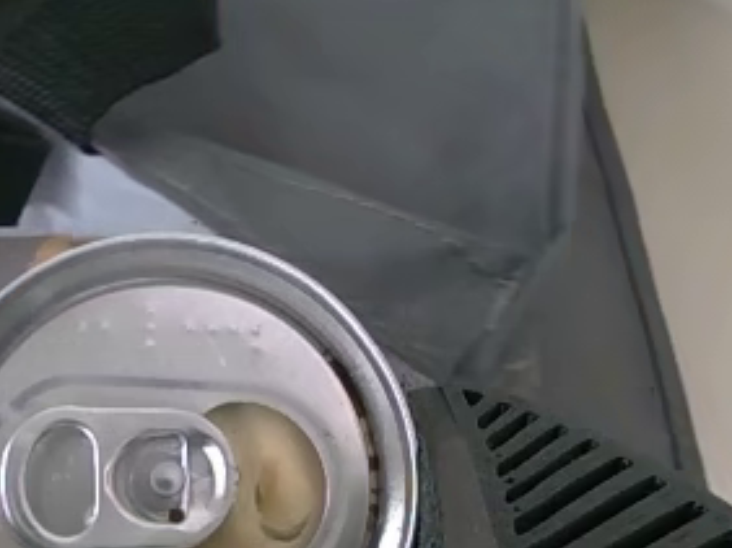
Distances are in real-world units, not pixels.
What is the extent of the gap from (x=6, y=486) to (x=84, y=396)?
12 mm

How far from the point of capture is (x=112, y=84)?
0.182m

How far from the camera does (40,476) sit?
0.329 ft

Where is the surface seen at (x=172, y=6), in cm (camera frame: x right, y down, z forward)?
(-3.9, -5.4, 20.5)

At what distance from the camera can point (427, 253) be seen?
175mm

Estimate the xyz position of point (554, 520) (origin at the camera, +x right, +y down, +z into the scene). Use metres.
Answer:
(0.017, 0.022, 0.092)

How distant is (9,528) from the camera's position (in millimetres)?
100

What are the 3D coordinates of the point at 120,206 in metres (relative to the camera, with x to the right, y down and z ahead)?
(-0.057, -0.016, 0.233)

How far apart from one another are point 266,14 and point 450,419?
6.77 inches

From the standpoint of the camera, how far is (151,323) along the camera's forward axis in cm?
10.8

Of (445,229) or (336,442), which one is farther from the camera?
(445,229)

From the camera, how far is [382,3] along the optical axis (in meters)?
0.258

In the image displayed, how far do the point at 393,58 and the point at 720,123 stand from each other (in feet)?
0.866

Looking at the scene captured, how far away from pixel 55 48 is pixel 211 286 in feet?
0.292

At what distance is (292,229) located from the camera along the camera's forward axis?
0.172 m

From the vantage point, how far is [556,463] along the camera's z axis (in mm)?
102

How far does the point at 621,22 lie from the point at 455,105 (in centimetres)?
30.2

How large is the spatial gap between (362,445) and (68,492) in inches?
1.21

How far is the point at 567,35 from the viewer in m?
0.239
